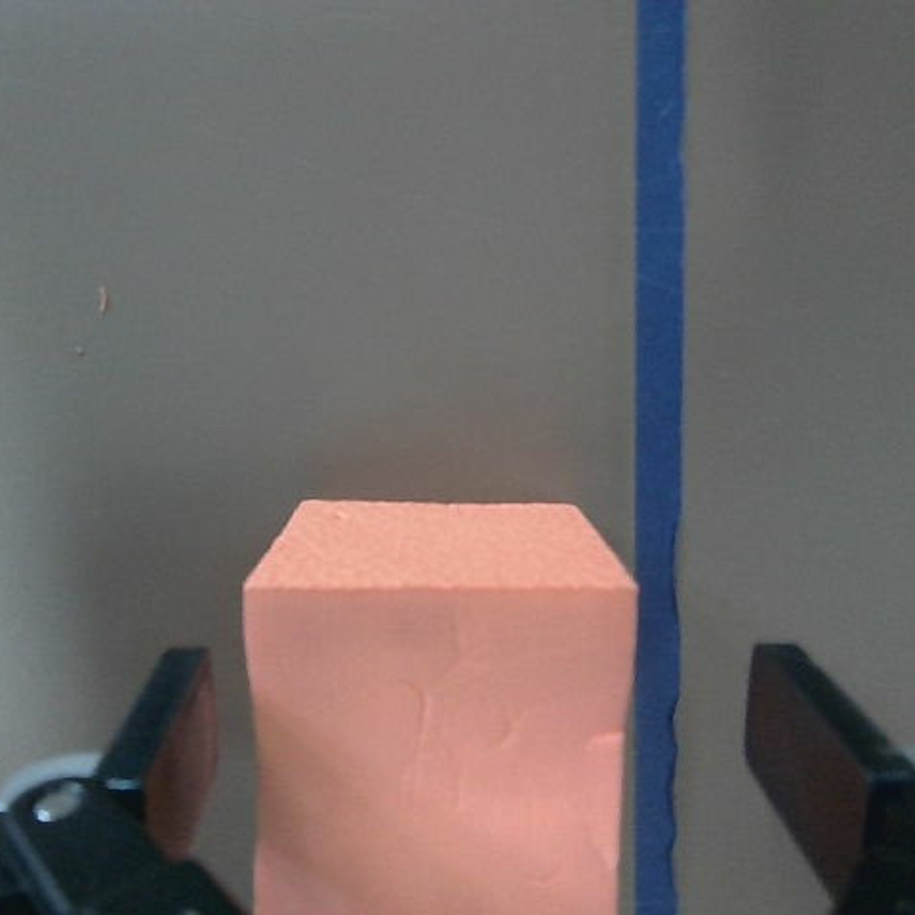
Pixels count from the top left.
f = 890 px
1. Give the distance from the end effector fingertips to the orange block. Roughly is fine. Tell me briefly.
Approximately 0.03 meters.
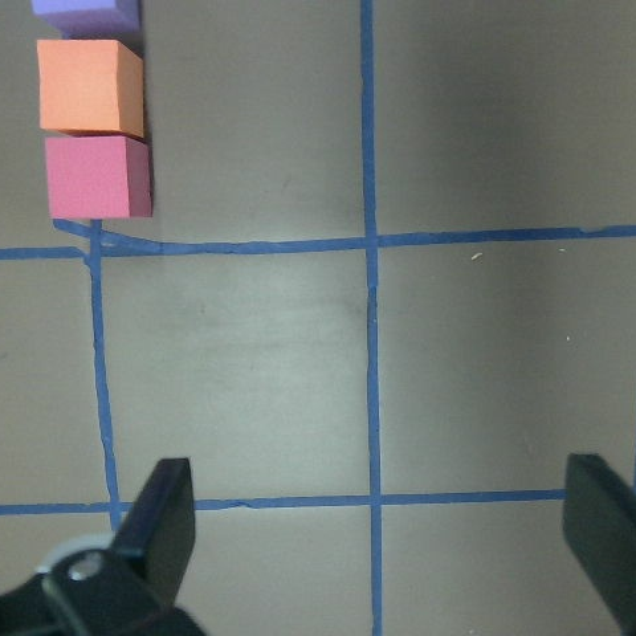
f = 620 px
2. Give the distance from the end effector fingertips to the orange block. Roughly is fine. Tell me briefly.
Approximately 0.40 meters.
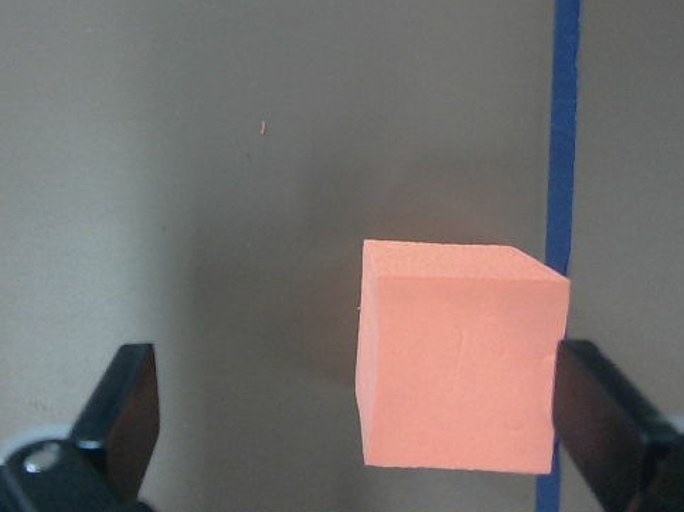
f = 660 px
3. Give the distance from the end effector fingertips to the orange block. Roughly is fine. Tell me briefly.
Approximately 0.06 meters.
